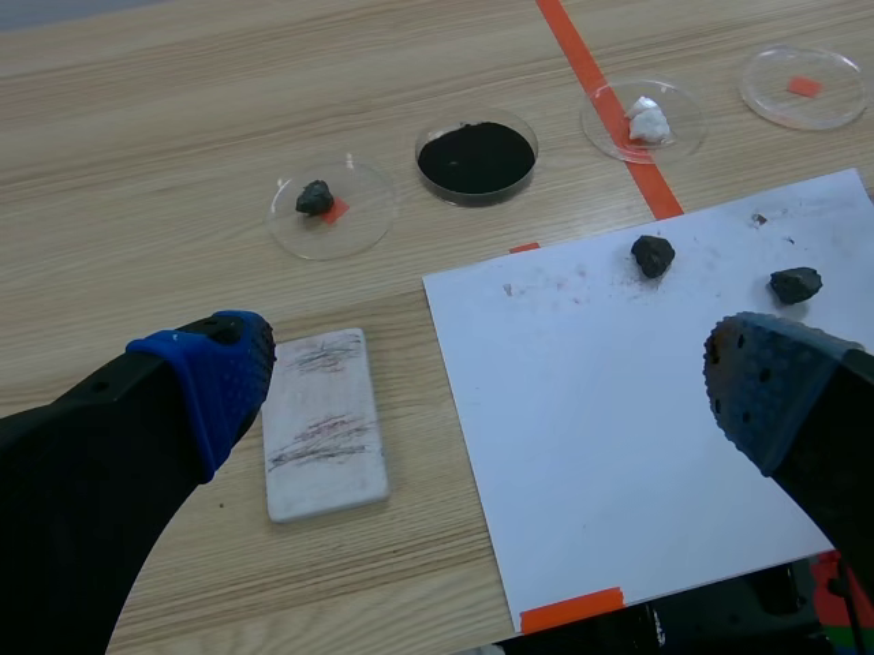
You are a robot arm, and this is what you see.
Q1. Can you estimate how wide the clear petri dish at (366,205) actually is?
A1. approximately 3.7 in

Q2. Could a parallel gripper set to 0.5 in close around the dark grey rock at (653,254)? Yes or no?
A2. no

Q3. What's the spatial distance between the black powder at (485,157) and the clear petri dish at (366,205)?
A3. approximately 3.7 in

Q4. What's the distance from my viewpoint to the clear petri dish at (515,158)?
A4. approximately 15.4 in

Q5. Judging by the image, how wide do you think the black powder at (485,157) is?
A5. approximately 3.4 in

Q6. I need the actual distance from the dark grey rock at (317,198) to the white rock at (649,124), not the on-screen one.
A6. approximately 9.6 in

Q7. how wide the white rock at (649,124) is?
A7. approximately 1.0 in

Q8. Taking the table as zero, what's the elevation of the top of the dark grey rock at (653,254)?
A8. approximately 0.7 in

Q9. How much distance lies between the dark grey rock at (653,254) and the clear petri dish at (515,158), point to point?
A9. approximately 5.0 in

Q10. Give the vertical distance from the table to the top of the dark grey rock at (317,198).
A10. approximately 0.7 in

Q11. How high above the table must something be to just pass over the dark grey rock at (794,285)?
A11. approximately 0.7 in

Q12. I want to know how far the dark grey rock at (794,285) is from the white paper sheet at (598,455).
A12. approximately 6.2 in

